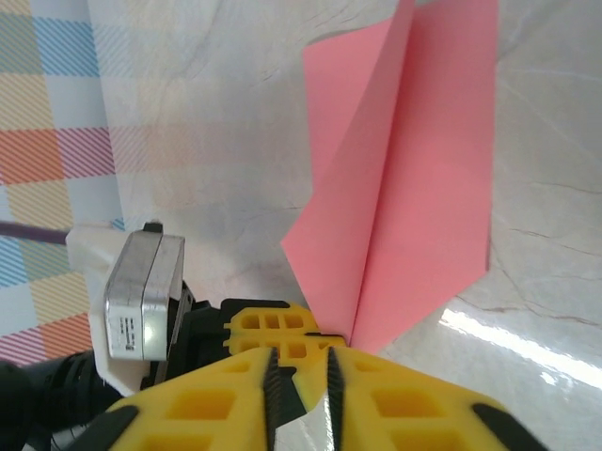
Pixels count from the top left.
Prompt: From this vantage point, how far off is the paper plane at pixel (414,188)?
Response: around 15.4 cm

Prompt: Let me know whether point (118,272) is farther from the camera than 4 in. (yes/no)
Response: yes

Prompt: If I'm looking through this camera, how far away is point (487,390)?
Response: around 14.4 cm

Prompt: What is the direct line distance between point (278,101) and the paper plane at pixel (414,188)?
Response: around 10.6 cm

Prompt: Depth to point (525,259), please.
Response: around 12.4 cm

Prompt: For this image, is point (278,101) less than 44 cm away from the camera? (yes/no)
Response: yes

